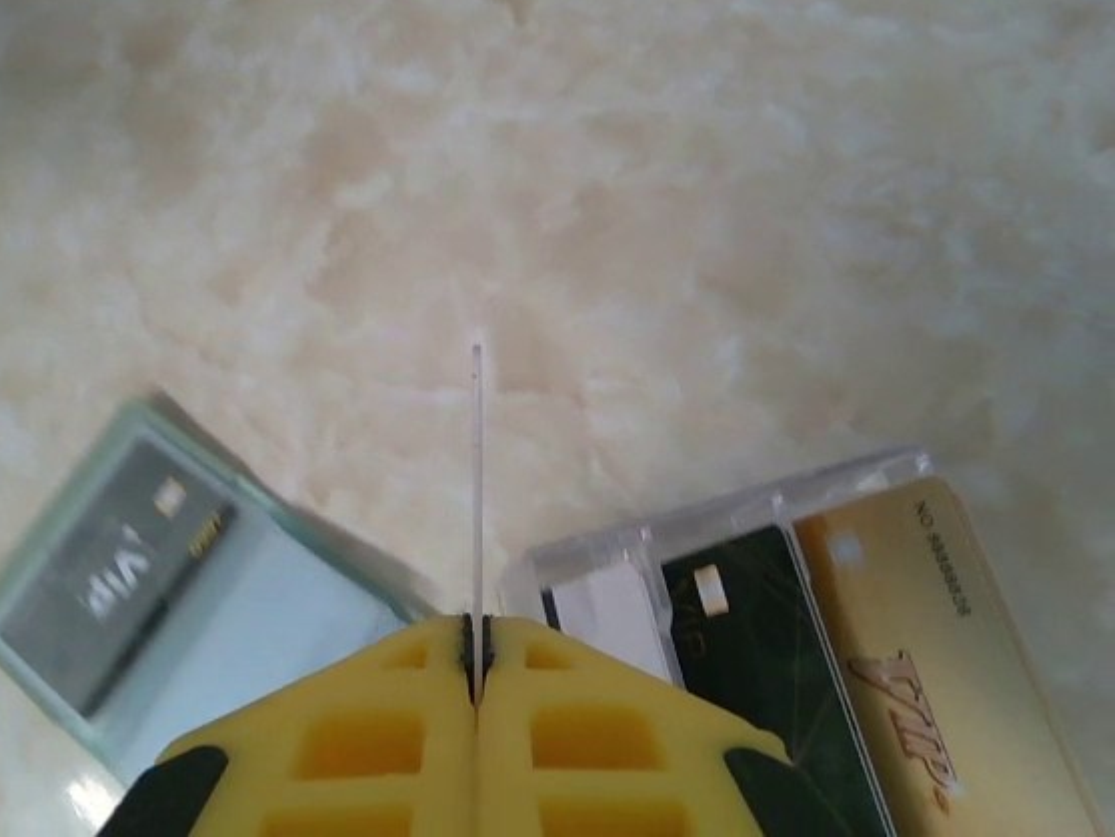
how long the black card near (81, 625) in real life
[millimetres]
86
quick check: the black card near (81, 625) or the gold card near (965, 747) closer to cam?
gold card
